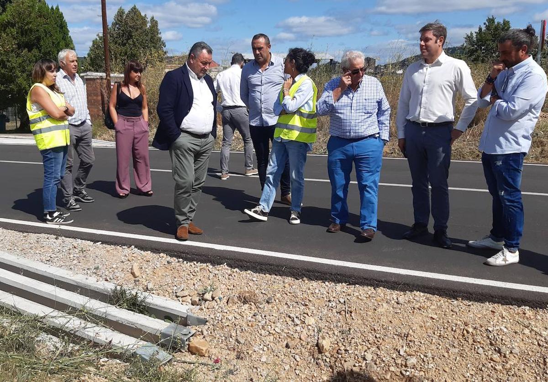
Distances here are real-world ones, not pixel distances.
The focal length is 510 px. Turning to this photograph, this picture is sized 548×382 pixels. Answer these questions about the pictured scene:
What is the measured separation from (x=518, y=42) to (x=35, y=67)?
527 centimetres

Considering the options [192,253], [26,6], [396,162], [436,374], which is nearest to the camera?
[436,374]

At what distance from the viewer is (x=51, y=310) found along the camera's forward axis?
169 inches

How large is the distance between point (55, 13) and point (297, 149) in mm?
23806

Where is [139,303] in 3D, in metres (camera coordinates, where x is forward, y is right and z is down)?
(4.31, -1.15, 0.96)

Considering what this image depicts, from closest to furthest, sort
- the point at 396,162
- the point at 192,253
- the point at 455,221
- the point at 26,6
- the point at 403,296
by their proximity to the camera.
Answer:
the point at 403,296, the point at 192,253, the point at 455,221, the point at 396,162, the point at 26,6

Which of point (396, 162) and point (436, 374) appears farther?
point (396, 162)

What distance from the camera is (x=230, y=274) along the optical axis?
193 inches

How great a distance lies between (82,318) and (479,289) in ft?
10.8

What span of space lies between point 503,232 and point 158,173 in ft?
22.3

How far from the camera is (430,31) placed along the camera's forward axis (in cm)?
500

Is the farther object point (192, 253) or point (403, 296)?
point (192, 253)

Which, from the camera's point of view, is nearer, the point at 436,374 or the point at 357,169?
the point at 436,374

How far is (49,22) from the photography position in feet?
80.4

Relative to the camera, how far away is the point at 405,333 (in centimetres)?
386

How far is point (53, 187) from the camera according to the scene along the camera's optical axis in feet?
20.8

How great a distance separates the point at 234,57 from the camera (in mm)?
10031

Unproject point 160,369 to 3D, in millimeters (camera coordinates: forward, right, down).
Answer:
(3602, -811, 1271)

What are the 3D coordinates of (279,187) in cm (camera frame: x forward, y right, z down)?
(823, 9, -5)

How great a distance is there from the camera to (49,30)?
79.7 ft

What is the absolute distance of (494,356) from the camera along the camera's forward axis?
3602 millimetres

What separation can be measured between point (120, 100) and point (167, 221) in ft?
7.63

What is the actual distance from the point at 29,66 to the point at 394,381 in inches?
956
